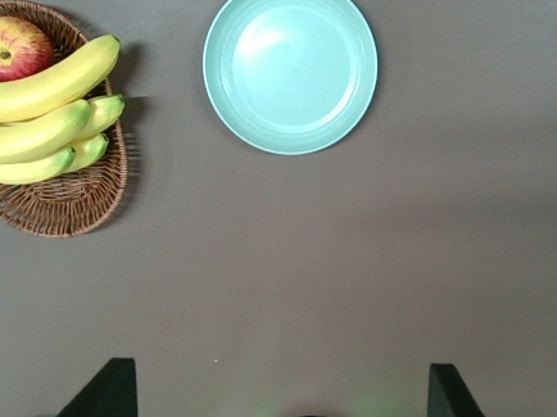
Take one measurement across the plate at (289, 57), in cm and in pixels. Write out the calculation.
Real span ≈ 19.8 cm
Edges: (203, 64), (376, 64)
Span in pixels = 376 − 203 = 173 px
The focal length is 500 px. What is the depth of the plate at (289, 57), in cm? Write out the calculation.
Distance from the camera = focal length × real span / span in pixels = 500 × 19.8 / 173 = 57.2 cm
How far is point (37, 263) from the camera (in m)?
0.668
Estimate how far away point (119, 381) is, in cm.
13.8
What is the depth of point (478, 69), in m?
0.585
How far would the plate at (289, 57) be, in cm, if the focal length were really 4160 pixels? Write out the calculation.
Distance from the camera = focal length × real span / span in pixels = 4160 × 19.8 / 173 = 476.1 cm
